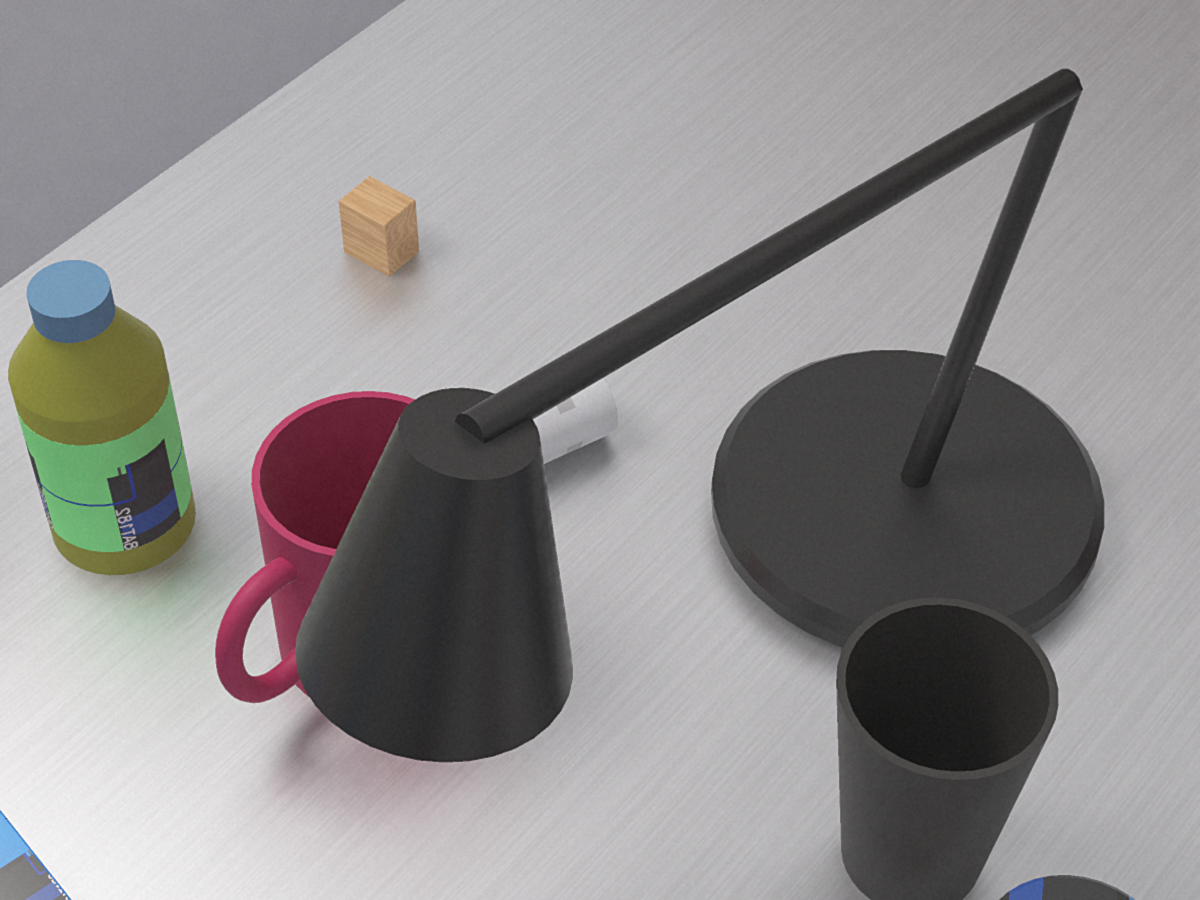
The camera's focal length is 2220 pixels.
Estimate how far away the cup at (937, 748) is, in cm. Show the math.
Real span ≈ 6.7 cm
Endpoints: (838, 748), (1041, 748)
Apparent span = 1041 - 838 = 203 px
Depth = focal length × real span / apparent span = 2220 × 6.7 / 203 = 73.3 cm
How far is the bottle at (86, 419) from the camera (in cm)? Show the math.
Real span ≈ 5.7 cm
Endpoints: (24, 436), (173, 397)
Apparent span = √((173 - 24)² + (436 - 397)²) = 154 px
Depth = focal length × real span / apparent span = 2220 × 5.7 / 154 = 82.2 cm
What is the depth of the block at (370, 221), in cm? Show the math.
Real span ≈ 4.1 cm
Endpoints: (339, 204), (418, 247)
Apparent span = √((418 - 339)² + (247 - 204)²) = 90 px
Depth = focal length × real span / apparent span = 2220 × 4.1 / 90 = 101.1 cm
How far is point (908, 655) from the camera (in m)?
0.765
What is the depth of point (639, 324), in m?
0.659
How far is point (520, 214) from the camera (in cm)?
102.8
